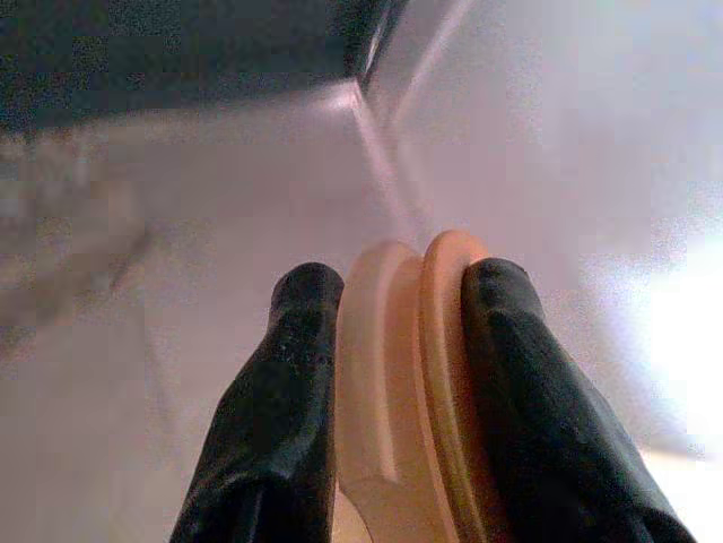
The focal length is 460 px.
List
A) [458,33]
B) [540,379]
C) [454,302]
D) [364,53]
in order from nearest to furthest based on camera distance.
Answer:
[540,379] → [454,302] → [458,33] → [364,53]

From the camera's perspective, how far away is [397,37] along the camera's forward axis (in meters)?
0.744

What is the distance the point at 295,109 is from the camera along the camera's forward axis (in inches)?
33.29

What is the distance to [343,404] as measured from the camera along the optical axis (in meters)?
0.069

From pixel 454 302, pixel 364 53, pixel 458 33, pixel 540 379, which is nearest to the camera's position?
pixel 540 379

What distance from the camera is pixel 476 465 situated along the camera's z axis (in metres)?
0.061

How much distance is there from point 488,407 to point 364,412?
1.8cm

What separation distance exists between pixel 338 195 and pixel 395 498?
790 millimetres

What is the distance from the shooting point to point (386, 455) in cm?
6.3

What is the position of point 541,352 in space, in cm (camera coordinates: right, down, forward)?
(2.4, 1.1, 6.2)

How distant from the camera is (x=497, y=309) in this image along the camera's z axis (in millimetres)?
69

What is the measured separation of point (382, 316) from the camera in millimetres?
79

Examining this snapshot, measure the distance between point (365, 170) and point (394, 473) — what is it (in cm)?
81.7

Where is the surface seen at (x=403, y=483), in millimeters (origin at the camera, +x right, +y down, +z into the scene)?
(5, 29, 62)

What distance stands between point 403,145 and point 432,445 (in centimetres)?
78.6

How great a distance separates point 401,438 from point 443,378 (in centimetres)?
1.0

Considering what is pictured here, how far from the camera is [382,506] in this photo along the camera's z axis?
0.213ft

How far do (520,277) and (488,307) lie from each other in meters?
0.015

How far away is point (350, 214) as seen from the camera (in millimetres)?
830

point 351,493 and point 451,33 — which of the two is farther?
point 451,33

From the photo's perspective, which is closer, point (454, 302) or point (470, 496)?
point (470, 496)

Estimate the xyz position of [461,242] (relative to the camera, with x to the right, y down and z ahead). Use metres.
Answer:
(0.021, -0.006, 0.102)
